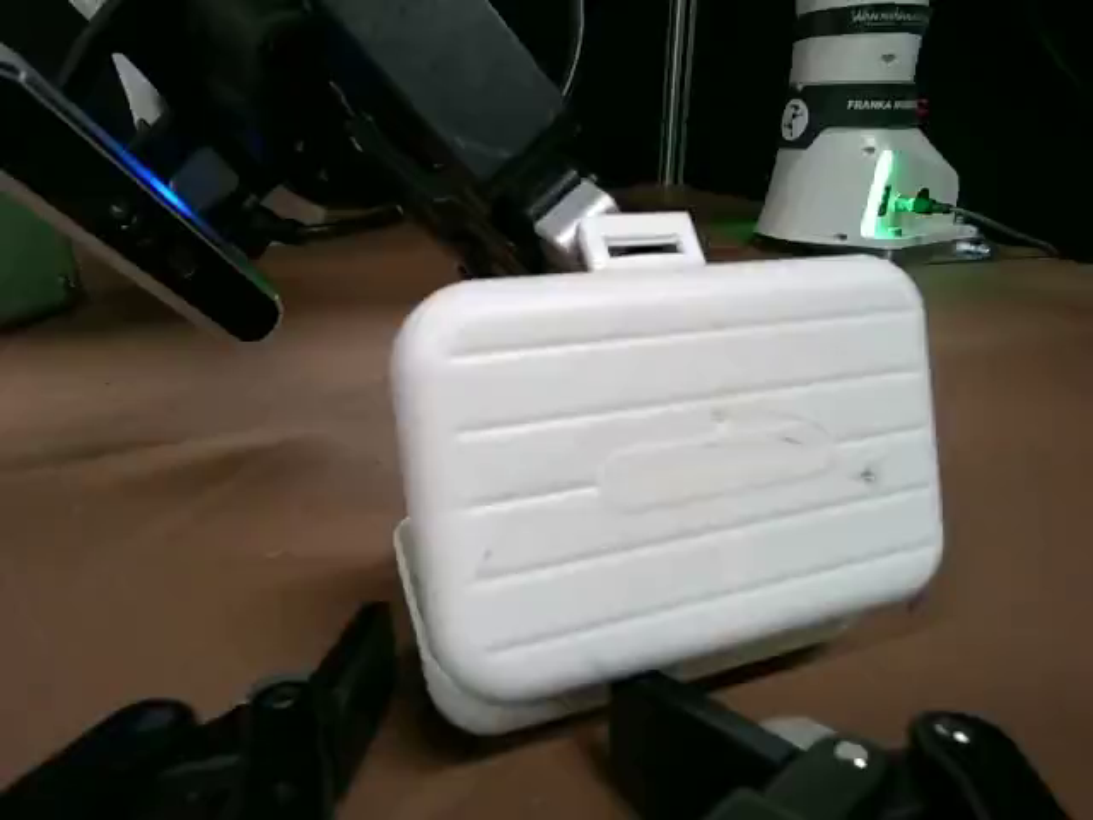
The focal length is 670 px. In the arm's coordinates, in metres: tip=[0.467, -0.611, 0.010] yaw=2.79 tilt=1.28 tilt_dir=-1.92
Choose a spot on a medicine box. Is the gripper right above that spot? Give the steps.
Medicine box: at (666, 477)
Spot straight below the gripper: (516, 666)
Offset right in the image ≈ 0.030 m
Offset up in the image ≈ -0.025 m, ignoring height (the point only appears above the landing spot because of the viewpoint)
Image right, in the arm's axes = (cos(yaw), sin(yaw)) = (cos(2.79), sin(2.79)) = (-0.939, 0.344)
Image up, in the arm's axes = (-sin(yaw), cos(yaw)) = (-0.344, -0.939)
Move = offset right × image right + offset up × image up = 0.030 × (-0.939, 0.344) + (-0.025) × (-0.344, -0.939) = (-0.020, 0.034) m
New position = tip + move = (0.467, -0.611) + (-0.020, 0.034) = (0.447, -0.577) m
Length of the move = √((-0.020)² + 0.034²) = 0.039 m
Lined up (within 0.02 m)? 0.039 ≥ 0.02, so no
